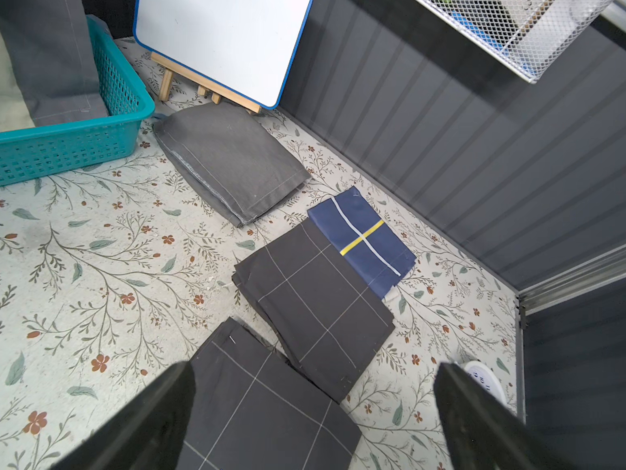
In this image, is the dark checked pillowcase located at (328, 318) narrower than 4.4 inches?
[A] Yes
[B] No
[B]
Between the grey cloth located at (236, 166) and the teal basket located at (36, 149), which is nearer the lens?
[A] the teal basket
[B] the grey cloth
[A]
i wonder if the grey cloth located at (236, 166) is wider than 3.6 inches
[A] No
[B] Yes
[B]
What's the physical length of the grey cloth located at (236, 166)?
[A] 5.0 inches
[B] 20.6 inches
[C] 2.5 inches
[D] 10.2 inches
[D]
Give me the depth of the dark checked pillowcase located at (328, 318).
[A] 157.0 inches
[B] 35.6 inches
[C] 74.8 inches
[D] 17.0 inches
[D]
